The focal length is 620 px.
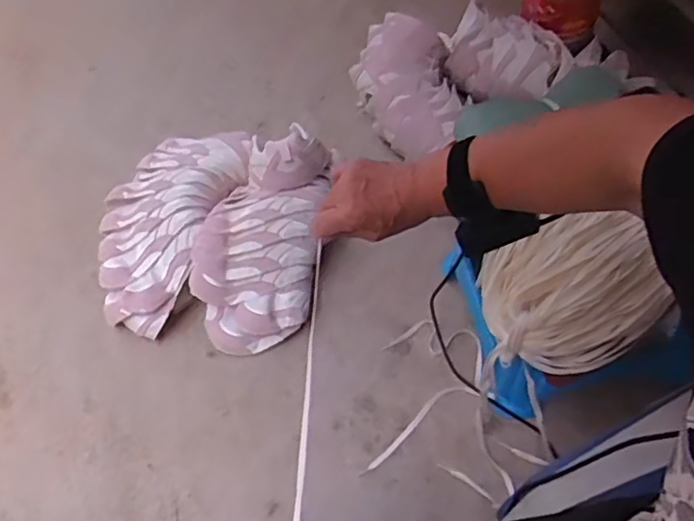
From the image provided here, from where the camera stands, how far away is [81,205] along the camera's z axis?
1.195 metres

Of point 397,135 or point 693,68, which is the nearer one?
point 397,135

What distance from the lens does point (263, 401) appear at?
96.0cm

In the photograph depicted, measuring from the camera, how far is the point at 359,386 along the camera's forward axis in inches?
38.48

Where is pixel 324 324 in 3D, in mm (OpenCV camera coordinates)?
(-37, 105, 1021)

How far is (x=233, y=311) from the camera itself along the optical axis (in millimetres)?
1028

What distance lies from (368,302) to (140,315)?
1.243 ft

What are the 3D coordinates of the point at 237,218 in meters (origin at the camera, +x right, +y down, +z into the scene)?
(-0.179, -0.069, 1.024)

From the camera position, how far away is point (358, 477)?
893 millimetres

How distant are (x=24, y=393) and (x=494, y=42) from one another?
1067 millimetres

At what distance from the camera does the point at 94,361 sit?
3.400ft

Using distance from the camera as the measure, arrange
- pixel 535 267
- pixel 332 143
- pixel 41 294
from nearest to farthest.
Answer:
pixel 535 267 → pixel 41 294 → pixel 332 143

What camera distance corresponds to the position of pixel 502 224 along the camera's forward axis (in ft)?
1.744

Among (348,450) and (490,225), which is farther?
(348,450)

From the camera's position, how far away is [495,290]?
2.336ft

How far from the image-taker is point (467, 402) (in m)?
0.930

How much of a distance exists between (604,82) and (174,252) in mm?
704

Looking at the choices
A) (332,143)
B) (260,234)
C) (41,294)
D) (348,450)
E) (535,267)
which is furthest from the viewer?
(332,143)

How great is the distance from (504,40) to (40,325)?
1005 millimetres

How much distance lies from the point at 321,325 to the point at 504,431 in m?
0.326

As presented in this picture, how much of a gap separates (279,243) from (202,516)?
0.421 m

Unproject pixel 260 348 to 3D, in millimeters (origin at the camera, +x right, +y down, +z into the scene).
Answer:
(-140, 143, 1017)

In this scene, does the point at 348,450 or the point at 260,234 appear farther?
the point at 260,234
